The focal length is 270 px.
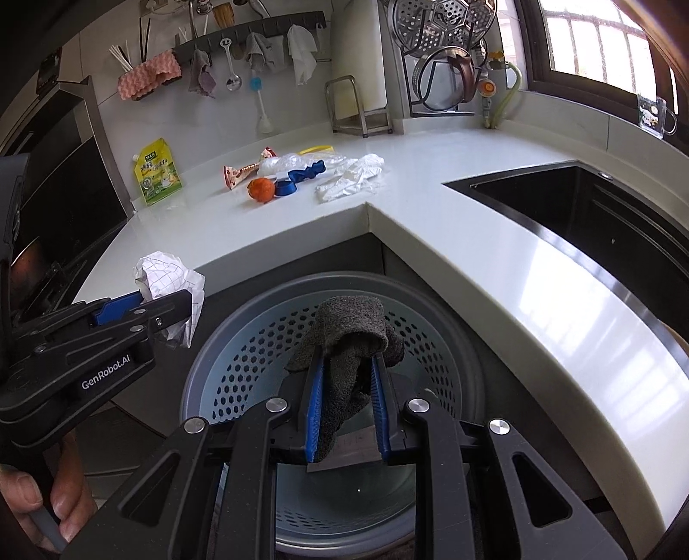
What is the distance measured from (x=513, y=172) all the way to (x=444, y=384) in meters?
0.302

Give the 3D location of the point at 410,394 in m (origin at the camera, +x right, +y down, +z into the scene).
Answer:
(0.022, 0.034, 0.084)

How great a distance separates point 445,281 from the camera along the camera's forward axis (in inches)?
7.29

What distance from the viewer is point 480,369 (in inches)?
6.95

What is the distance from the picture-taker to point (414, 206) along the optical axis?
0.240 m

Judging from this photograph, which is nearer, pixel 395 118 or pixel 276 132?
pixel 395 118

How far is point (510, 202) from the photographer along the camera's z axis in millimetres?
299

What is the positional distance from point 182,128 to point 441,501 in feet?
2.812

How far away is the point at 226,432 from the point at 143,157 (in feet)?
2.719

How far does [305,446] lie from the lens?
63mm

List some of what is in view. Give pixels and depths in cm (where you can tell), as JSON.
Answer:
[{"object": "dark grey rag", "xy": [353, 328], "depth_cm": 10.0}, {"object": "black sink", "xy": [581, 207]}]

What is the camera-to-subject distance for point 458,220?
209 mm

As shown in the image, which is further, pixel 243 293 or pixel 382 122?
pixel 382 122

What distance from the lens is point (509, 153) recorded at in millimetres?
368

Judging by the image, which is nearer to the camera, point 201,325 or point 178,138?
point 201,325

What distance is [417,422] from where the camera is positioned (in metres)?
0.070

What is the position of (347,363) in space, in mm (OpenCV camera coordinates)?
(1, 28, 106)

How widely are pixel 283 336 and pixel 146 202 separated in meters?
0.647
